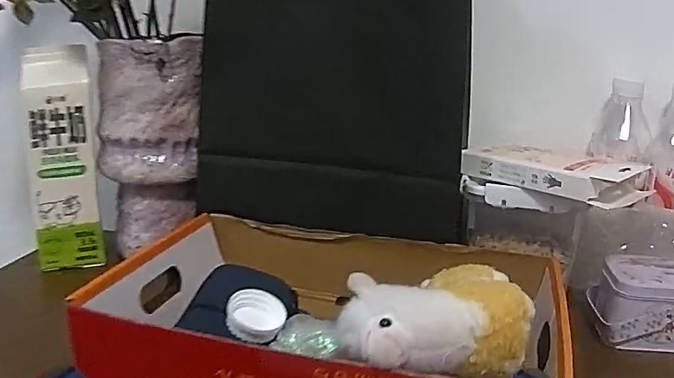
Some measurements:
Is a leftward move in the image the correct choice for getting from the white plush toy to the white-capped bottle at <259, 316>?
a. no
b. yes

b.

If the camera pans left, will the dark blue pouch drift toward the middle of the frame?
a. yes
b. no

a.

Which direction, right or left, should a viewer glance to move from the white plush toy over to the dark blue pouch in this picture?
a. right
b. left

b.

